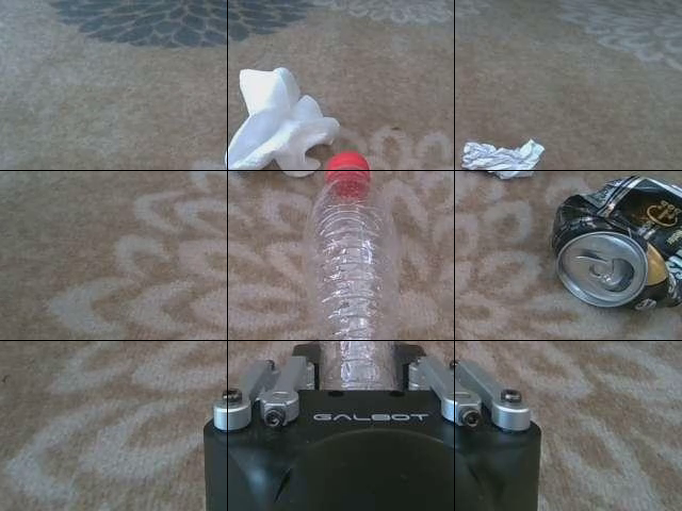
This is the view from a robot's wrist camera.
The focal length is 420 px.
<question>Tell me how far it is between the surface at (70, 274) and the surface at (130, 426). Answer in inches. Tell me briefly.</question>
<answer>Best guess: 4.8in.</answer>
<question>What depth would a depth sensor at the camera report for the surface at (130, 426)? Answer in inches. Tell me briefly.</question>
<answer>About 8.5in from the camera.</answer>
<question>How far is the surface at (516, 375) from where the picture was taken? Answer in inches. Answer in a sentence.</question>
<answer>I'd say 9.7in.</answer>
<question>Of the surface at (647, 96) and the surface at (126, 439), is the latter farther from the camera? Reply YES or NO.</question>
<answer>NO</answer>
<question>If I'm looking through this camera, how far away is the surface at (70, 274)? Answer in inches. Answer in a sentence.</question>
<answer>It's roughly 11.0in from the lens.</answer>
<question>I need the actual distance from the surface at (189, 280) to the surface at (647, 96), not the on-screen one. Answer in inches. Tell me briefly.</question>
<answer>21.9in or so.</answer>
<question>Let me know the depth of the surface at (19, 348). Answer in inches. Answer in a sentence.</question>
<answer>That's 9.5in.</answer>
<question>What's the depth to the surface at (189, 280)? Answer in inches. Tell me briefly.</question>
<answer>Close to 11.0in.</answer>
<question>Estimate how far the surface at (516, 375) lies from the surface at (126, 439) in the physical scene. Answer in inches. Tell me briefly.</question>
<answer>Looks like 8.6in.</answer>
